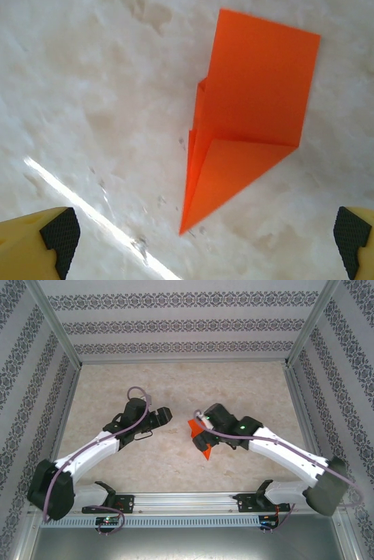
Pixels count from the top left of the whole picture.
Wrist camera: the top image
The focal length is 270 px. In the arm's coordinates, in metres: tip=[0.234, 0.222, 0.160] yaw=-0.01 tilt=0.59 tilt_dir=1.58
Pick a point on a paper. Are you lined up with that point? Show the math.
Paper: at (250, 110)
Going straight down, the gripper lands at: (209, 183)
Offset right in the image ≈ 0.036 m
Offset up in the image ≈ 0.061 m
Image right, in the arm's axes = (cos(yaw), sin(yaw)) = (cos(-0.01), sin(-0.01)) = (1.000, -0.010)
Image up, in the arm's axes = (-sin(yaw), cos(yaw)) = (0.010, 1.000)
Move = offset right × image right + offset up × image up = 0.036 × (1.000, -0.010) + 0.061 × (0.010, 1.000) = (0.037, 0.061) m
Goal = tip + move = (0.234, 0.222) + (0.037, 0.061) = (0.271, 0.283) m
Length of the move = √(0.037² + 0.061²) = 0.071 m
Lined up (within 0.02 m)? 0.071 ≥ 0.02, so no
